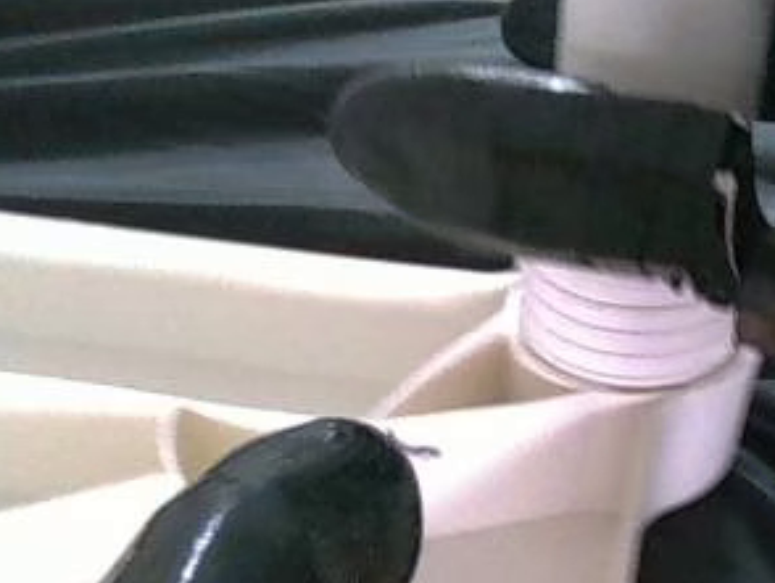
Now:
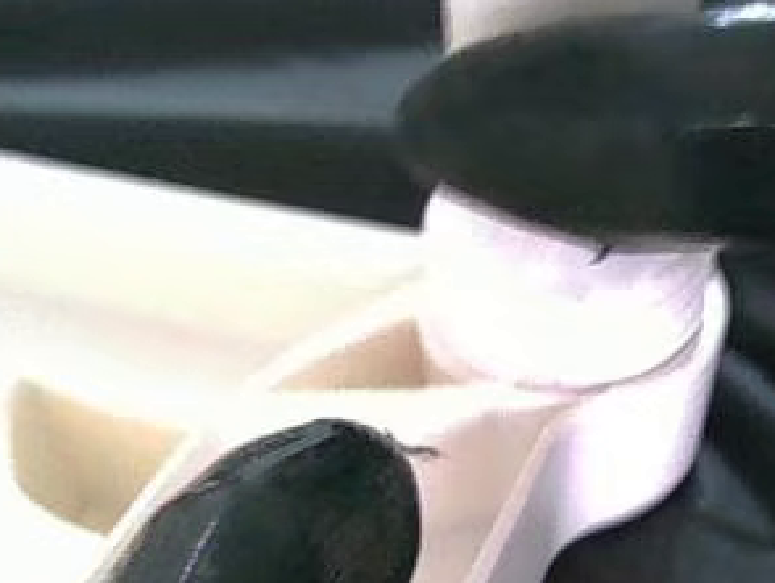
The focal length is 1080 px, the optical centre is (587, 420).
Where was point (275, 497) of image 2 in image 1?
on the gripper
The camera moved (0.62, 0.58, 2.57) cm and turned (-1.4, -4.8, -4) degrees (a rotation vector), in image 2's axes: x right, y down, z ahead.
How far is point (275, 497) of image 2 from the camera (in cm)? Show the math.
Same point in image 1: it moves with the camera, so can't triangulate
Estimated depth ≈ 7.9 cm
